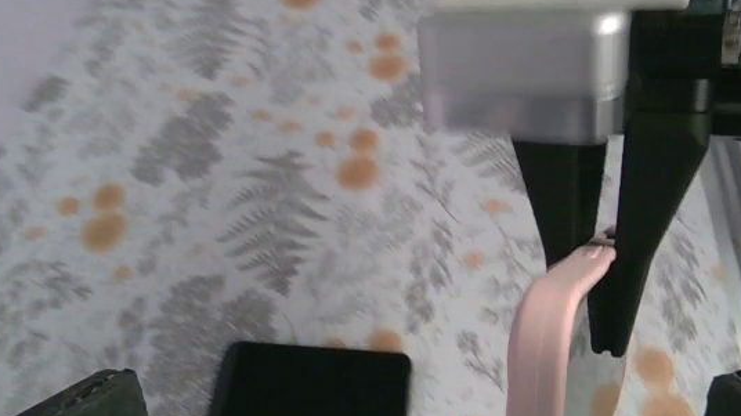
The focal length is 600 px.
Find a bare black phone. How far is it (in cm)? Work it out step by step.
Location: (311, 395)
Edge pixels: (216, 387), (409, 402)
Size in the image = sqrt((409 - 216)**2 + (402 - 387)**2) = 194 px
Actual size ~ 14.4 cm
Distance from the camera = focal length * actual size / size in the image = 600 * 14.4 / 194 = 44.5 cm
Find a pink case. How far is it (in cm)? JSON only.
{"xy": [543, 333], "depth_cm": 12.4}
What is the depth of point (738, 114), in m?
0.184
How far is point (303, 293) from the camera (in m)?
0.499
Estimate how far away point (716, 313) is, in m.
0.467
